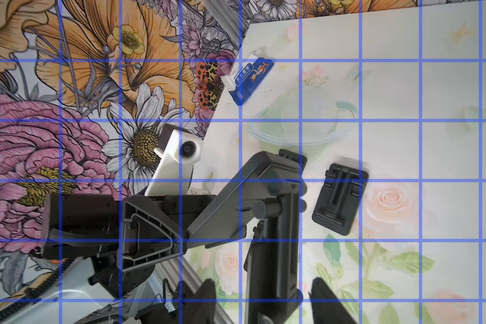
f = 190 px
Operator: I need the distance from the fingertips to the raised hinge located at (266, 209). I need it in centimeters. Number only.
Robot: 4.1
